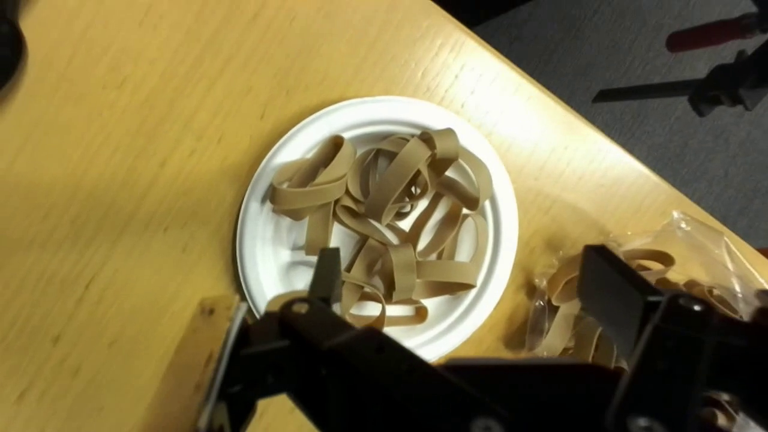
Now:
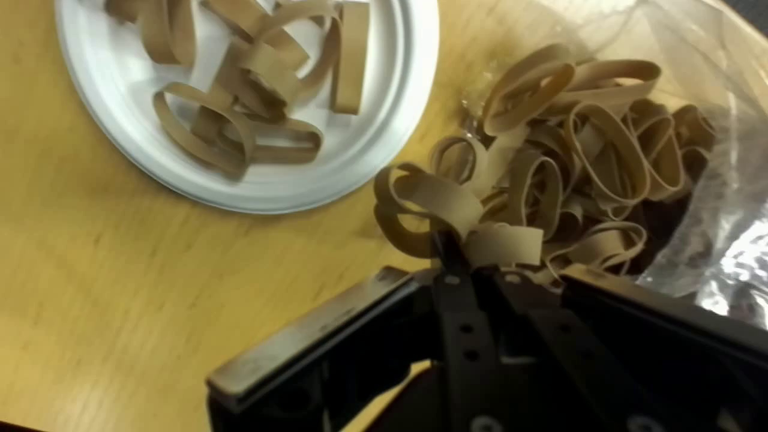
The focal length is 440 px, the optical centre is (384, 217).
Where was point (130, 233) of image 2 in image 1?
hidden
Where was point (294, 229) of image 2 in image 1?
hidden
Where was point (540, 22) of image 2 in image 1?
[582, 221]
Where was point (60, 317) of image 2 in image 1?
out of view
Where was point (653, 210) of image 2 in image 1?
hidden
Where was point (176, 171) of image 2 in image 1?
hidden
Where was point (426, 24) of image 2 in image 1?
[510, 224]
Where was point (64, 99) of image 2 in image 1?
[217, 280]
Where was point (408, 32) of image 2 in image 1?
[496, 229]
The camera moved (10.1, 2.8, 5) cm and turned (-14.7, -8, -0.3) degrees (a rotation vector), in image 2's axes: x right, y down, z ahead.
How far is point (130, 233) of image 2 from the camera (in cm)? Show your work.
In image 1: hidden, so can't triangulate
Depth by eye ≈ 25.9 cm
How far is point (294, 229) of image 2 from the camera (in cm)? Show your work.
In image 1: hidden, so can't triangulate
Depth by eye ≈ 26.8 cm
